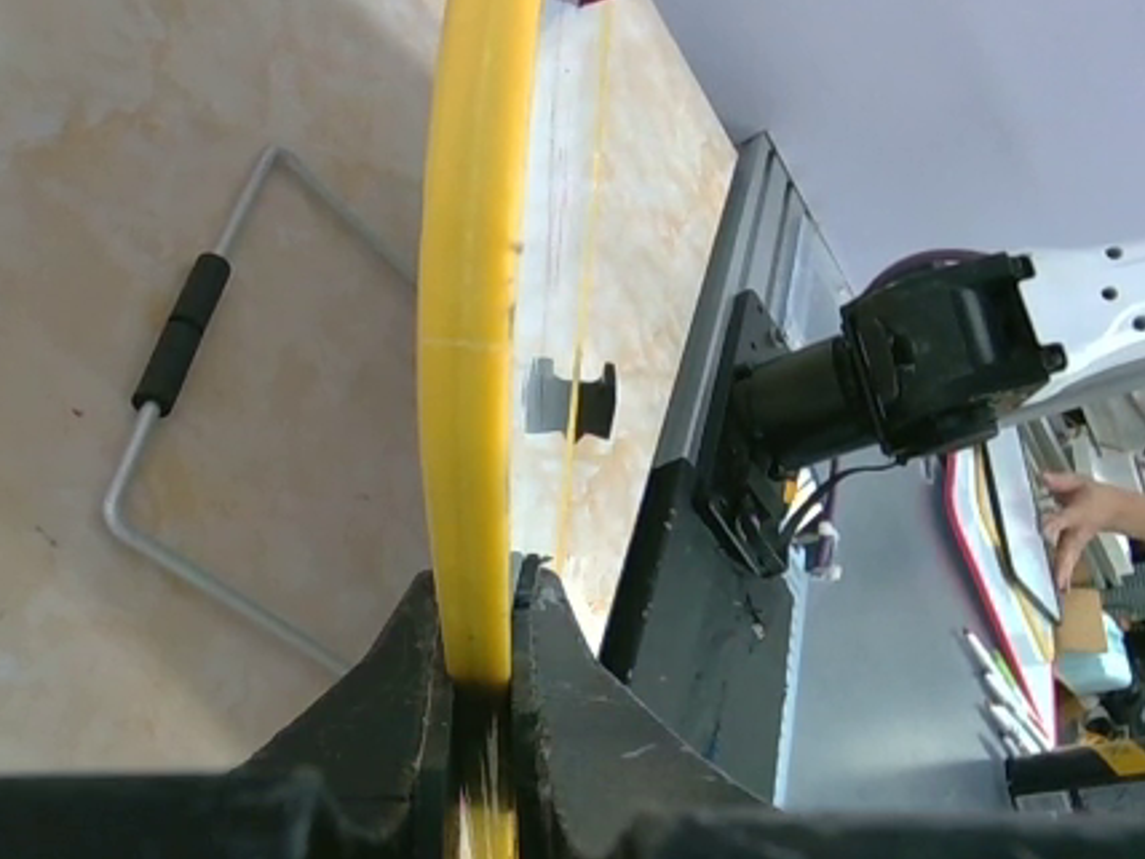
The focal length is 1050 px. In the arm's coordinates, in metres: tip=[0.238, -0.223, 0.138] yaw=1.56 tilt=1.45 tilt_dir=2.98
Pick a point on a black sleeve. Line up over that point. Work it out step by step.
Black sleeve: at (183, 330)
Going straight down, the gripper lands at: (43, 742)
Gap right in the image ≈ 0.012 m
Gap up in the image ≈ 0.112 m
Image right, in the arm's axes = (cos(yaw), sin(yaw)) = (cos(1.56), sin(1.56)) = (0.011, 1.000)
Image up, in the arm's axes = (-sin(yaw), cos(yaw)) = (-1.000, 0.011)
Move = gap right * image right + gap up * image up = 0.012 * (0.011, 1.000) + 0.112 * (-1.000, 0.011) = (-0.112, 0.013) m
New position = tip + move = (0.238, -0.223) + (-0.112, 0.013) = (0.126, -0.210) m
Length of the move = sqrt((-0.112)^2 + 0.013^2) = 0.113 m
Lined up to begin with (within 0.02 m)? 0.113 >= 0.02, so no
